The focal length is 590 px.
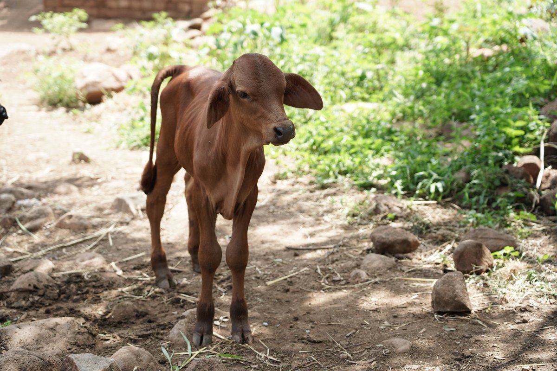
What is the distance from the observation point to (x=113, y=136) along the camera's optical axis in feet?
26.7

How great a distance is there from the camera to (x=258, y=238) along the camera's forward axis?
508 centimetres

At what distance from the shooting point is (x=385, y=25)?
9.21 meters

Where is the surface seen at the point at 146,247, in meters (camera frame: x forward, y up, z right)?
(5.03, -0.53, -1.12)

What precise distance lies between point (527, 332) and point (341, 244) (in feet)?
5.88

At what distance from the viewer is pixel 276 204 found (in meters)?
5.77

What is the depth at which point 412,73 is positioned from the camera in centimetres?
759

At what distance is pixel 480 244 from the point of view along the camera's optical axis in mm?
3998

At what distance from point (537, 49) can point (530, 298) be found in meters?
3.91

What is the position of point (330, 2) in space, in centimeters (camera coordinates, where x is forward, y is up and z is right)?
(1002, 311, 88)

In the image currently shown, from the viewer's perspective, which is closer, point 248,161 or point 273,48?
point 248,161

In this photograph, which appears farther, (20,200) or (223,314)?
(20,200)

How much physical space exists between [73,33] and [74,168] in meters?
5.64

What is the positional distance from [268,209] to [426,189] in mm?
1496

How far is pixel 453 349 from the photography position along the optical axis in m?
3.23

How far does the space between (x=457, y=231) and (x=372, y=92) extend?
3.46 meters

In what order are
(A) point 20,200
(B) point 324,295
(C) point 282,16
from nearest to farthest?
(B) point 324,295 → (A) point 20,200 → (C) point 282,16

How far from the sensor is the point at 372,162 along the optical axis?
595 cm

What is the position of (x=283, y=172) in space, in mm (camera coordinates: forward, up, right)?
(6375, 143, 53)

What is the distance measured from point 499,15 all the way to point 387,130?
2.90m

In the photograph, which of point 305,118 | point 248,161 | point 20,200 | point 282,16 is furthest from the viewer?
point 282,16

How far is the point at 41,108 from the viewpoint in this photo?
9.59 meters

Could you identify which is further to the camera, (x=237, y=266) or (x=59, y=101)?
(x=59, y=101)
